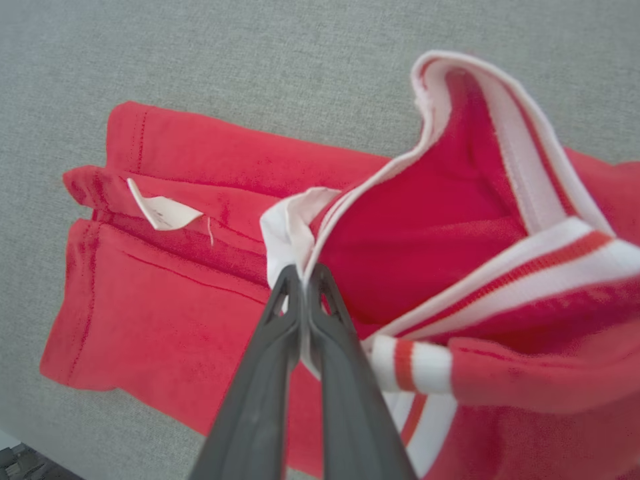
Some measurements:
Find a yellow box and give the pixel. yellow box not found
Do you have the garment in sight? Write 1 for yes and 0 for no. 1
